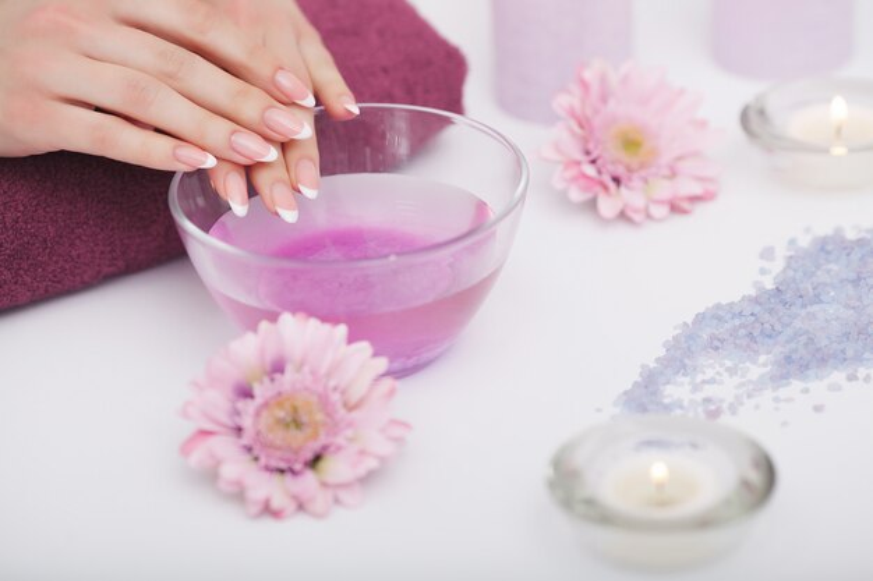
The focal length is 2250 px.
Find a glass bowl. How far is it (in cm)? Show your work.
Position in the image: (370, 233)
Endpoints: (197, 269), (523, 199)
Apparent size = √((523 - 197)² + (269 - 199)²) = 333 px
True size ≈ 14.1 cm
Depth = focal length × true size / apparent size = 2250 × 14.1 / 333 = 95.3 cm
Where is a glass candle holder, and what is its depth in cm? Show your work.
Position in the image: (660, 488)
Endpoints: (551, 488), (771, 488)
Apparent size = 771 - 551 = 220 px
True size ≈ 8.0 cm
Depth = focal length × true size / apparent size = 2250 × 8.0 / 220 = 81.8 cm
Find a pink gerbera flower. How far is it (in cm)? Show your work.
Position in the image: (293, 417)
Endpoints: (181, 447), (391, 397)
Apparent size = √((391 - 181)² + (447 - 397)²) = 216 px
True size ≈ 8.1 cm
Depth = focal length × true size / apparent size = 2250 × 8.1 / 216 = 84.4 cm
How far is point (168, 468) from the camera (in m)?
0.89
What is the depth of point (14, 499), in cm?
87.7
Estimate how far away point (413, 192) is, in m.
0.98
